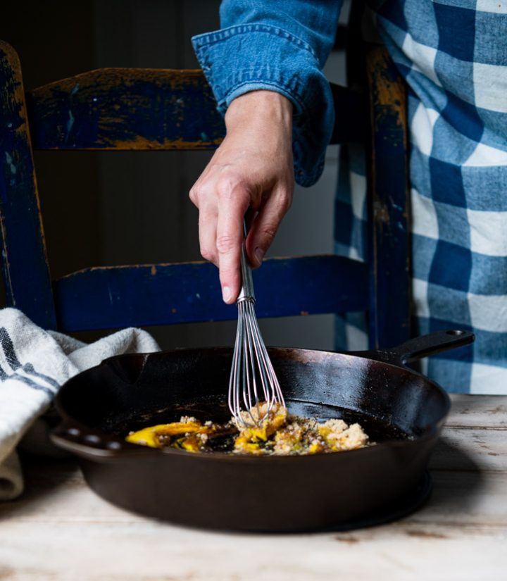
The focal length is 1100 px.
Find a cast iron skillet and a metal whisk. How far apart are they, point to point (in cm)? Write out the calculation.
Cast iron skillet: at (249, 477), depth ≈ 65.6 cm
Metal whisk: at (250, 360), depth ≈ 92.5 cm
Offset across the image ≈ 5.2 cm
Depth offset = 92.5 - 65.6 = 26.9 cm
Total distance = √(offset across the image² + depth offset²) = √(5.2² + 26.9²) = 27.4 cm
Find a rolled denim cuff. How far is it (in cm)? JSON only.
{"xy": [275, 73], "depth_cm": 97.5}
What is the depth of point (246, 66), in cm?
98.6
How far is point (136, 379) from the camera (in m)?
0.852
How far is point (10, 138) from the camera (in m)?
1.016
